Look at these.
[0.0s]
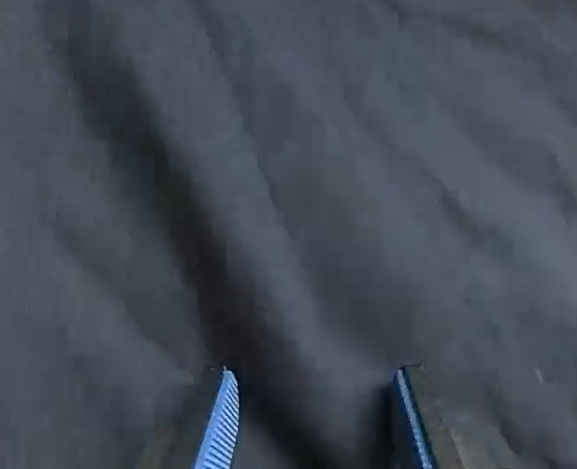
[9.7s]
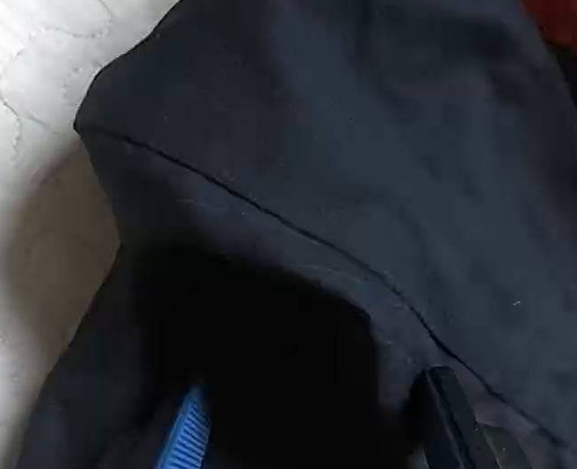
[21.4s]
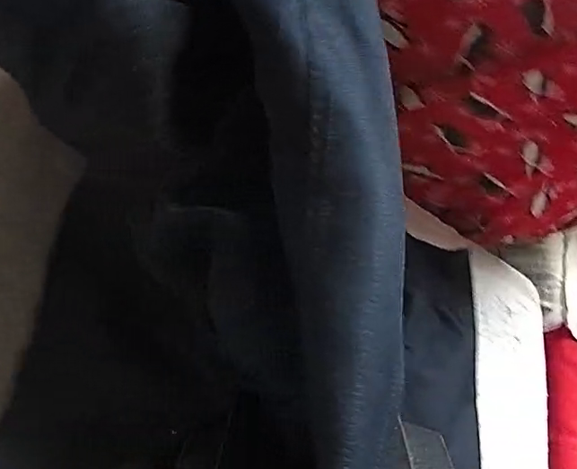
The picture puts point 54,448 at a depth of 0.25 m.
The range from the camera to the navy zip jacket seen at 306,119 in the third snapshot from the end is 0.14 m.
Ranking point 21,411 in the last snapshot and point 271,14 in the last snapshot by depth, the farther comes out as point 21,411 in the last snapshot.
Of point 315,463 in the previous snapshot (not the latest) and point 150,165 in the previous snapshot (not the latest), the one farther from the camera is point 315,463 in the previous snapshot (not the latest).
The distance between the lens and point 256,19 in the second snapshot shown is 0.13 m.
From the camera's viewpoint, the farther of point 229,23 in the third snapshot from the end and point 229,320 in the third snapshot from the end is point 229,23 in the third snapshot from the end.
